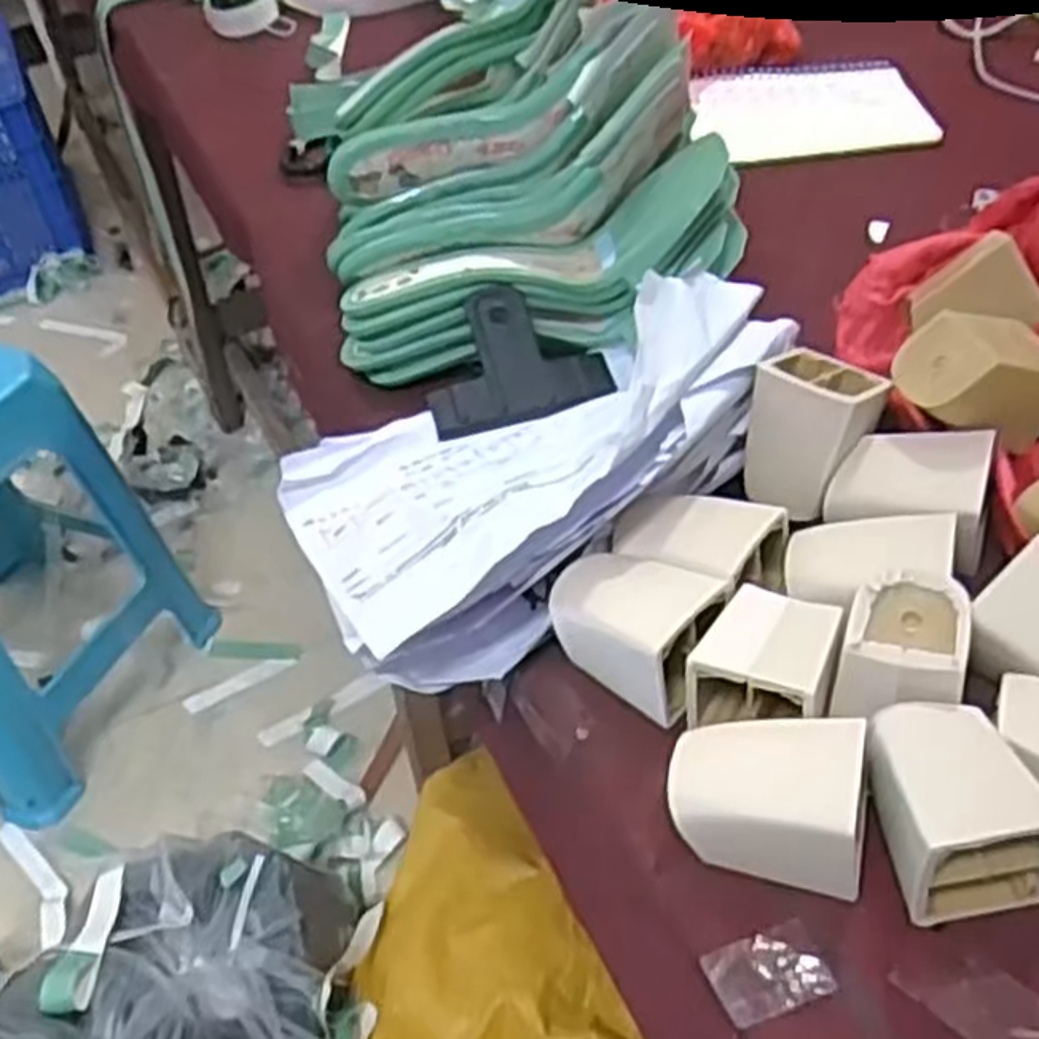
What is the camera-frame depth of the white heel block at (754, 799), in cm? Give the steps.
Edge pixels: (667, 807), (864, 807)
True size across the view: about 8.4 cm
Apparent size = 864 - 667 = 197 px
Focal length: about 1120 px
Distance = focal length * true size / apparent size = 1120 * 8.4 / 197 = 47.8 cm
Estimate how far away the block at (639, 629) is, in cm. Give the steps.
Edge pixels: (550, 592), (694, 647)
True size across the view: about 7.6 cm
Apparent size = sqrt((694 - 550)^2 + (647 - 592)^2) = 154 px
Distance = focal length * true size / apparent size = 1120 * 7.6 / 154 = 55.3 cm
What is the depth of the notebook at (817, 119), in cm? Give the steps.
Edge pixels: (690, 133), (928, 108)
True size across the view: about 20.9 cm
Apparent size = sqrt((928 - 690)^2 + (133 - 108)^2) = 239 px
Distance = focal length * true size / apparent size = 1120 * 20.9 / 239 = 97.9 cm
